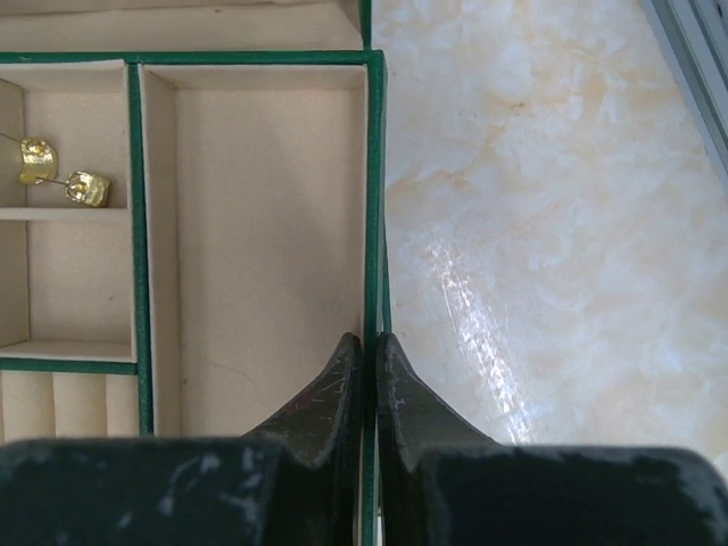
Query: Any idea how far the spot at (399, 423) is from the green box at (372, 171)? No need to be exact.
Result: 8cm
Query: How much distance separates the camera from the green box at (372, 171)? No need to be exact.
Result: 14cm
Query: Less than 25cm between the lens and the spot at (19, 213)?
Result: Yes
